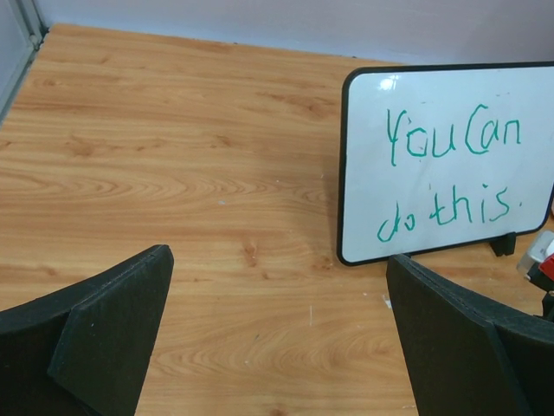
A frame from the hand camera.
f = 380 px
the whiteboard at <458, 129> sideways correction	18.5 cm to the right
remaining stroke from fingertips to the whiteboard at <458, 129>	24.2 cm
